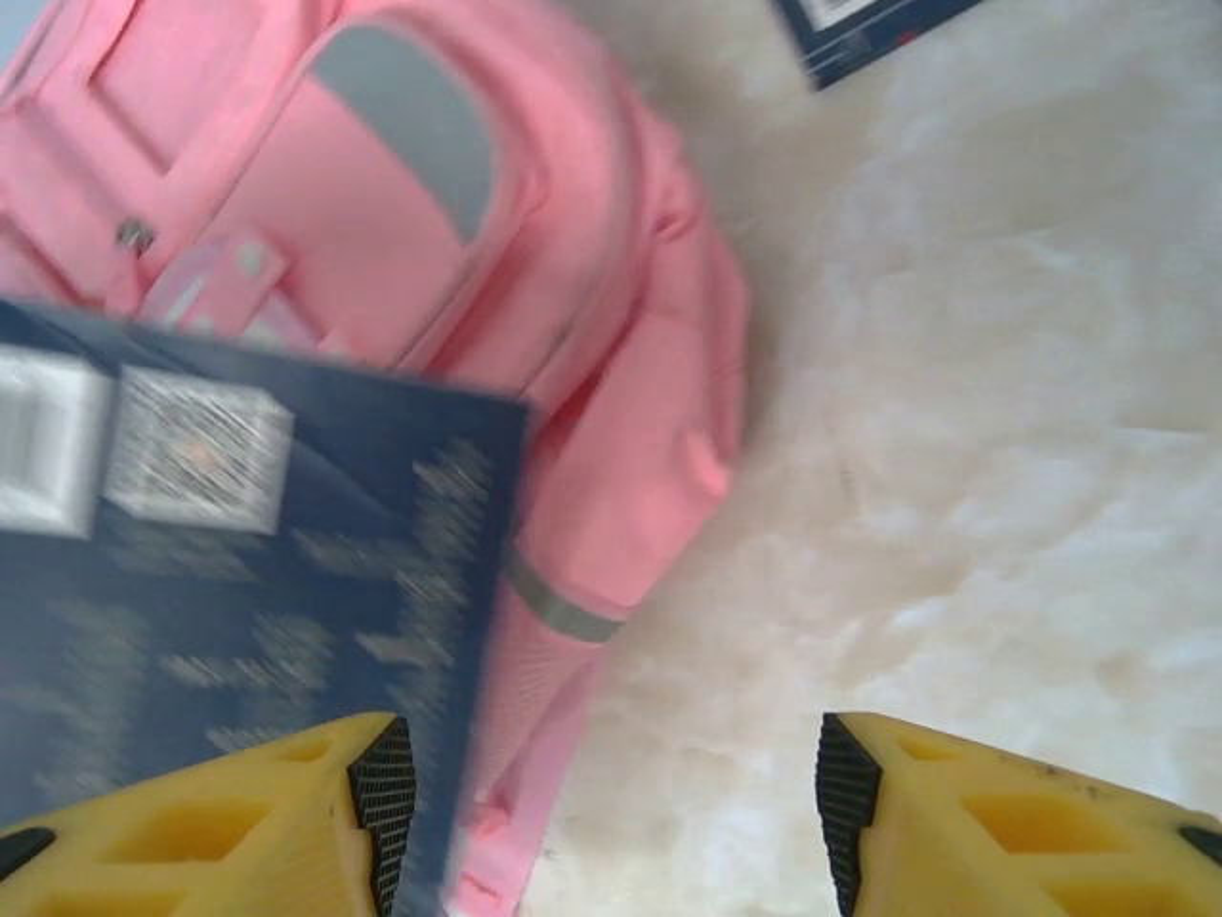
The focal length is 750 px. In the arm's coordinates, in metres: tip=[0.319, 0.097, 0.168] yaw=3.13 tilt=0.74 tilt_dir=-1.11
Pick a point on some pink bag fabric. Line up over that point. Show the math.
Pink bag fabric: at (434, 190)
Where the gripper would land: (807, 667)
Gap right in the image ≈ -0.091 m
Gap up in the image ≈ 0.144 m
Image right, in the arm's axes = (cos(yaw), sin(yaw)) = (cos(3.13), sin(3.13)) = (-1.000, 0.012)
Image up, in the arm's axes = (-sin(yaw), cos(yaw)) = (-0.012, -1.000)
Move = gap right · image right + gap up · image up = -0.091 · (-1.000, 0.012) + 0.144 · (-0.012, -1.000) = (0.089, -0.145) m
Goal = tip + move = (0.319, 0.097) + (0.089, -0.145) = (0.408, -0.048) m
Distance to move = √(0.089² + (-0.145)²) = 0.170 m
Lined up before moving (within 0.02 m)? 0.170 ≥ 0.02, so no
